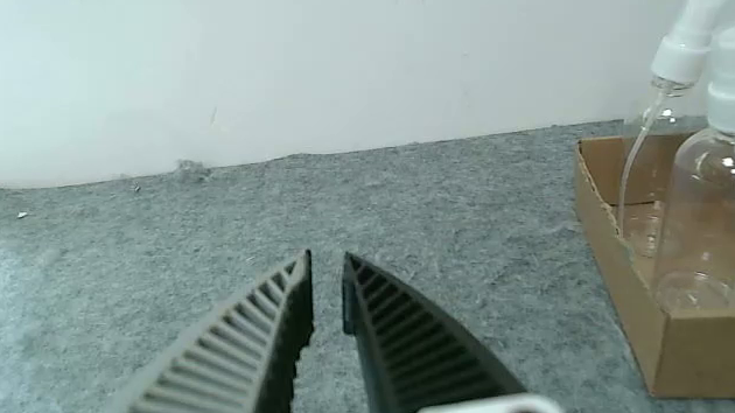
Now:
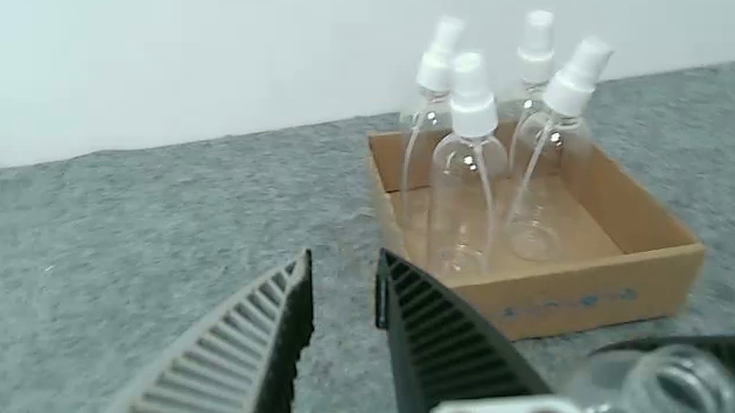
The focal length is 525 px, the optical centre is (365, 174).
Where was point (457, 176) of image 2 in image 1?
[711, 183]
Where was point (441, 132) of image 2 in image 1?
[680, 134]
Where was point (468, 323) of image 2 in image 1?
on the gripper
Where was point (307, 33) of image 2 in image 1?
[503, 34]
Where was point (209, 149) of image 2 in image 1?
[395, 156]
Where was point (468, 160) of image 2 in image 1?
[728, 162]
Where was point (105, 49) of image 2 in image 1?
[307, 57]
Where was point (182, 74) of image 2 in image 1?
[375, 80]
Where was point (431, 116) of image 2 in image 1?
[666, 113]
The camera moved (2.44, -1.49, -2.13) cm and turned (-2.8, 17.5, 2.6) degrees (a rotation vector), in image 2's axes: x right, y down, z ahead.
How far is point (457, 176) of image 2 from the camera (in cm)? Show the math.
In image 1: (711, 183)
Lens distortion: small
With the camera's turn undone = (711, 183) rotated by (2.8, -17.5, -2.6) degrees = (514, 147)
Parallax in x = 514 − 457 = 57 px
Pixels from centre = 514 − 365 = 149 px
Depth = (focal length × move right − pixels from centre × move ahead) / parallax = (525 × 2.44 − 149 × (-2.13)) / 57 = (1281 − (-317.37)) / 57 = 1598.37 / 57 = 28.0 cm
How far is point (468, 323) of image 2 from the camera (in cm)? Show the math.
In image 1: it moves with the camera, so can't triangulate
Depth ≈ 9.2 cm
